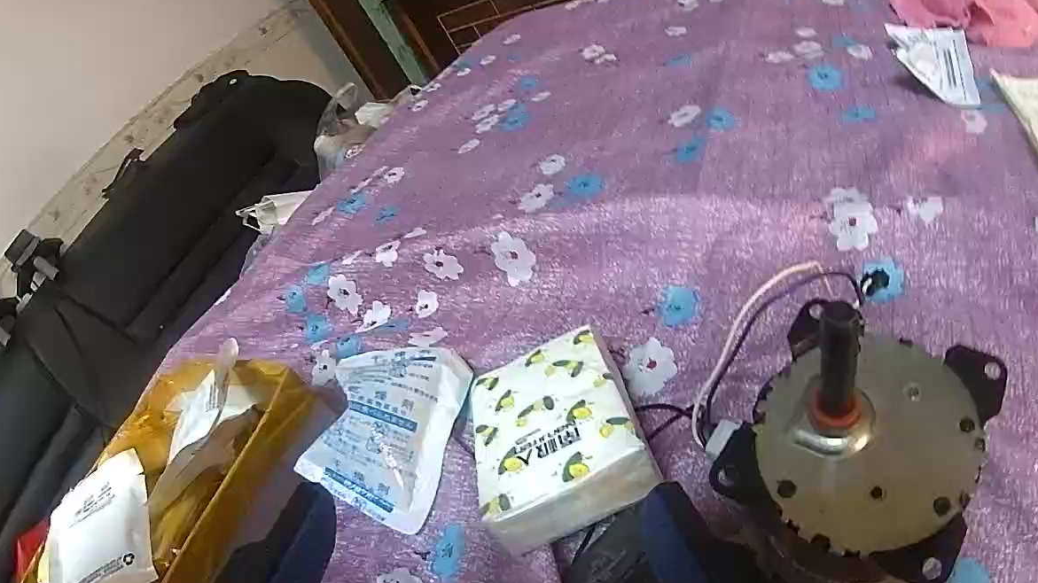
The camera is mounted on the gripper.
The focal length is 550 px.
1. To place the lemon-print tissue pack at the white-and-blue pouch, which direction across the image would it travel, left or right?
left
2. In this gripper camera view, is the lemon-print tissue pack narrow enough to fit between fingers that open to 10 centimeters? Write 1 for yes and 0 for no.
1
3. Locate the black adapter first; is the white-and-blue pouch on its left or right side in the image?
left
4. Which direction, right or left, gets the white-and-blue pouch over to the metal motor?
right
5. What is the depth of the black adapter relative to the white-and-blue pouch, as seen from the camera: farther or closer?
closer
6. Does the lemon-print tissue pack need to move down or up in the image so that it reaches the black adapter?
down
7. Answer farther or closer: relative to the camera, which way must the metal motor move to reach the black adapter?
farther
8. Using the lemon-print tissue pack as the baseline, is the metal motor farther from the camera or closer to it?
closer
